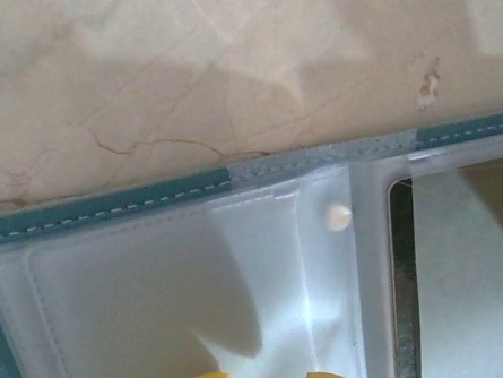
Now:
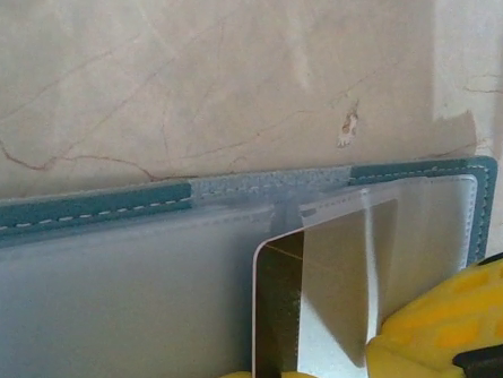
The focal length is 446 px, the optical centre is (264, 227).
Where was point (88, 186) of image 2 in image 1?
[166, 165]
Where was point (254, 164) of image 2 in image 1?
[322, 136]
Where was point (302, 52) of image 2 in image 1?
[364, 17]
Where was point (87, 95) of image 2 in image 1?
[158, 87]
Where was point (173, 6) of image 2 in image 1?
out of view
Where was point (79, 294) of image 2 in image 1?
[164, 259]
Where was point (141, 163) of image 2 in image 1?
[210, 142]
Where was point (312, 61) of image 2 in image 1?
[376, 25]
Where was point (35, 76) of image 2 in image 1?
[115, 76]
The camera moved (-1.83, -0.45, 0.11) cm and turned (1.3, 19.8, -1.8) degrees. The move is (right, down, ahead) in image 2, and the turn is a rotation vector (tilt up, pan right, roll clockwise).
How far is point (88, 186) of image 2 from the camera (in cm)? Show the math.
Same point in image 1: (166, 165)
Lens distortion: small
With the camera's turn undone = (166, 165) rotated by (-1.3, -19.8, 1.8) degrees = (-14, 161)
Shift in x = -14 - 88 = -102 px
Pixels from centre = -14 - 264 = -278 px
Depth = (focal length × move right - pixels from centre × move ahead) / shift = (446 × (-1.83) - (-278) × 0.11) / (-102) = (-816.18 - (-30.58)) / (-102) = -785.6 / (-102) = 7.7 cm
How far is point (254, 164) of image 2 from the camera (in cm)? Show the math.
Same point in image 1: (322, 136)
Lens distortion: small
With the camera's turn undone = (322, 136) rotated by (-1.3, -19.8, 1.8) degrees = (169, 145)
Shift in x = 169 - 254 = -85 px
Pixels from centre = 169 - 264 = -95 px
Depth = (focal length × move right - pixels from centre × move ahead) / shift = (446 × (-1.83) - (-95) × 0.11) / (-85) = (-816.18 - (-10.45)) / (-85) = -805.73 / (-85) = 9.5 cm
